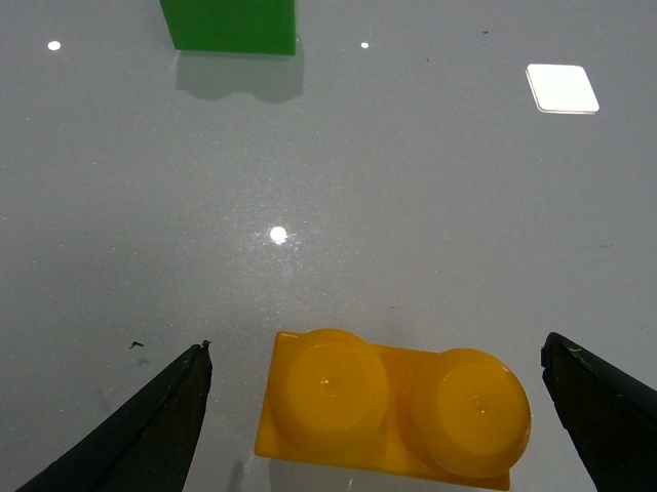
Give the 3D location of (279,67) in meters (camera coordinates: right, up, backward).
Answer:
(-0.026, 0.098, -0.216)

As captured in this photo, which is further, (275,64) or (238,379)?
(275,64)

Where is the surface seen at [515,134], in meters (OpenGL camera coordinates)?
(0.094, 0.059, -0.205)

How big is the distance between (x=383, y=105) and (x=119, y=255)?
14.3cm

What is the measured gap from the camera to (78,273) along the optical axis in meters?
0.160

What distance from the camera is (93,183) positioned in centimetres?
17.9

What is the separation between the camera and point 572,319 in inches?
6.36

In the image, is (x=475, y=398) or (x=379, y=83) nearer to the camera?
(x=475, y=398)

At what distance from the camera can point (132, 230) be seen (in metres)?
0.169

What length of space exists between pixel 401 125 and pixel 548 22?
13.6cm

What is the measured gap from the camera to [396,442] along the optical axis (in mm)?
92

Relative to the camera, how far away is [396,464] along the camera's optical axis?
92 mm

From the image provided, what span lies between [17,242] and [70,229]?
0.020 metres

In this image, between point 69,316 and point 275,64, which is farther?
point 275,64

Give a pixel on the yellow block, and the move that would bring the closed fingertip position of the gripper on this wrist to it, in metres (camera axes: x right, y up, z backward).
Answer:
[396, 404], offset (0.007, -0.013, 0.009)

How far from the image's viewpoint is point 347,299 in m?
0.160

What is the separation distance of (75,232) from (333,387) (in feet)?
0.457

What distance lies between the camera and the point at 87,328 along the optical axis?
0.151 metres
